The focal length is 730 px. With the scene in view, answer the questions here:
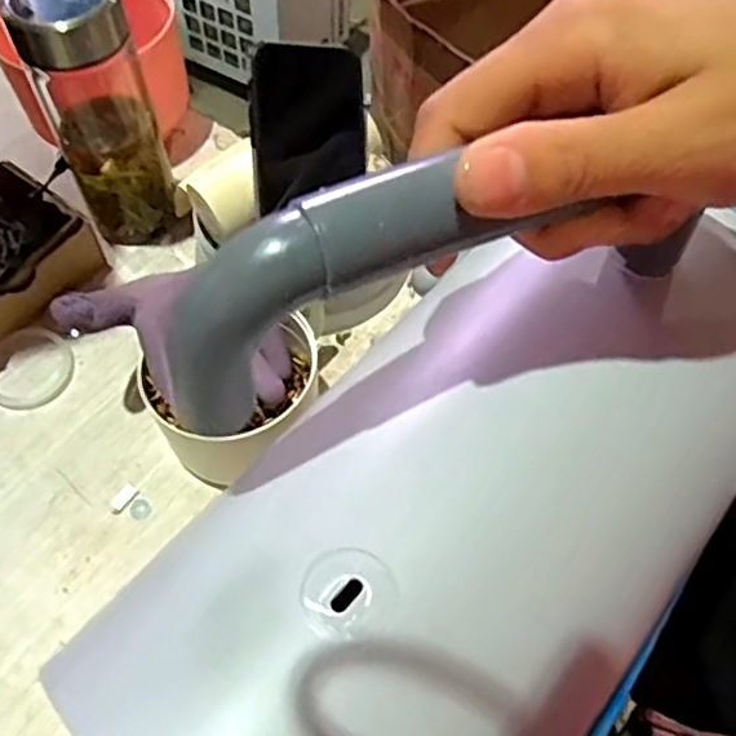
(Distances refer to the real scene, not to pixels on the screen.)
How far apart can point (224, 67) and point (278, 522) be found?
65.03 inches

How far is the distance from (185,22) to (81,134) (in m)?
1.274

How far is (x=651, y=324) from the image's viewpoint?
0.266 metres

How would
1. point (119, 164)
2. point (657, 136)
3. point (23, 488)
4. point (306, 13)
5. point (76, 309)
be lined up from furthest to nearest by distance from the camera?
point (306, 13) → point (119, 164) → point (23, 488) → point (76, 309) → point (657, 136)

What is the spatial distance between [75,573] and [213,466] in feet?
0.342

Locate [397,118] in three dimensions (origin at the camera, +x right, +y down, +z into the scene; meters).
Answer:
(0.044, -0.378, 1.099)

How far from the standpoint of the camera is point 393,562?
214mm

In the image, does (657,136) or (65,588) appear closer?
(657,136)

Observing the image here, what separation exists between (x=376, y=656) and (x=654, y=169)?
146 mm

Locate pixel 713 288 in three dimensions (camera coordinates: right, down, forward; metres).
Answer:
(0.131, -0.030, 0.280)

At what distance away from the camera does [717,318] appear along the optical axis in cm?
27.5

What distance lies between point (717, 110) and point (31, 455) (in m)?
0.458

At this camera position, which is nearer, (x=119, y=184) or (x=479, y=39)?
(x=119, y=184)

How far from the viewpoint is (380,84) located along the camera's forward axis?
1.108 meters

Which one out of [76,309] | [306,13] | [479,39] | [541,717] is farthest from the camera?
[306,13]

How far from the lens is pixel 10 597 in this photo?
1.441 feet

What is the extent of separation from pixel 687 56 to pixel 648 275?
10.2cm

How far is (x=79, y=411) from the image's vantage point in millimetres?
511

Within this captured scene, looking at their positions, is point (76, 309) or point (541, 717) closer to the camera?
point (541, 717)

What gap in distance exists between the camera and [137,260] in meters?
0.586

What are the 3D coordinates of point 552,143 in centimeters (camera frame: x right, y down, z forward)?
(4.5, -5.5, 17.9)

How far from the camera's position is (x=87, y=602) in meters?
0.441

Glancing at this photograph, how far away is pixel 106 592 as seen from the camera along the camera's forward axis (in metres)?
0.442
